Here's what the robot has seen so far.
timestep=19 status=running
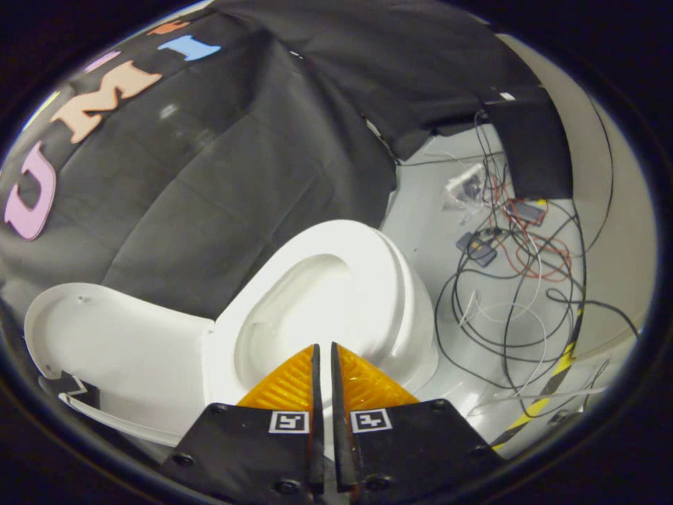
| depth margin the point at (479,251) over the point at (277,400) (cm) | 37.7 |
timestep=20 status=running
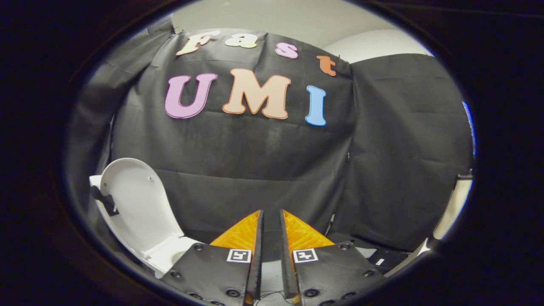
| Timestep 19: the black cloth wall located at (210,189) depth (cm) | 57.7 |
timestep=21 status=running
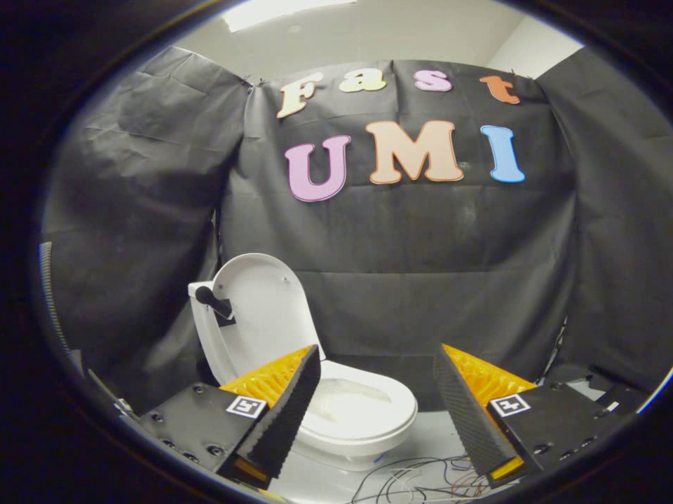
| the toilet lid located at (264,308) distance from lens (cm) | 62.6 |
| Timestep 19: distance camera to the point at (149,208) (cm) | 46.4 |
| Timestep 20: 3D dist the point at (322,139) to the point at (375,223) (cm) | 86.8 |
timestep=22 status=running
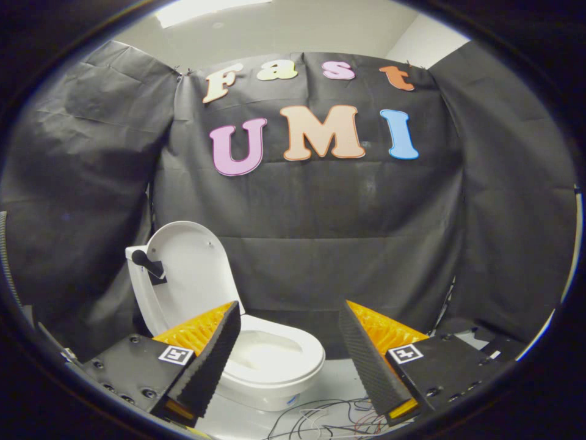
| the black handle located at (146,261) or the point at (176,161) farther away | point at (176,161) |
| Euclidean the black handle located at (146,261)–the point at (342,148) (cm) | 83.7 |
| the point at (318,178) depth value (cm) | 81.3 |
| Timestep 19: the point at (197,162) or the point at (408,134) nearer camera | point at (197,162) |
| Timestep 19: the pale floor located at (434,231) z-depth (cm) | 61.0 |
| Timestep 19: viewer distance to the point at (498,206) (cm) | 47.4 |
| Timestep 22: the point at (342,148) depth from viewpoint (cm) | 78.2 |
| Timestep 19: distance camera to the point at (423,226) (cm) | 64.7 |
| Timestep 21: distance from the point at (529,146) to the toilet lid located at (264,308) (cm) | 124.3 |
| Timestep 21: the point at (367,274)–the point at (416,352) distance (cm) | 41.1 |
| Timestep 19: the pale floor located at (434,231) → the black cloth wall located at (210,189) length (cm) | 66.1 |
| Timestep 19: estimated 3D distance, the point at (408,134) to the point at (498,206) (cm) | 73.8 |
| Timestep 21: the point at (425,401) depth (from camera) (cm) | 76.3 |
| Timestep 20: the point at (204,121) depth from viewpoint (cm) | 61.2 |
